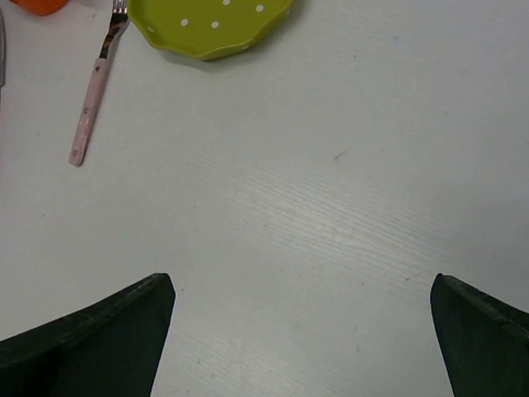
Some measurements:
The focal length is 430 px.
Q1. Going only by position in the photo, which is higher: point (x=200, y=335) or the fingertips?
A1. the fingertips

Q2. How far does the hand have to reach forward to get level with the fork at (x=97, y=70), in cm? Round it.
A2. 33

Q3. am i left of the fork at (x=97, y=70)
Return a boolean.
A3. false

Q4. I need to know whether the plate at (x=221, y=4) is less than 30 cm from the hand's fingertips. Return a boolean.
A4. false

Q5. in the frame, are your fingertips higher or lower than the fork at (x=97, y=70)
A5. lower

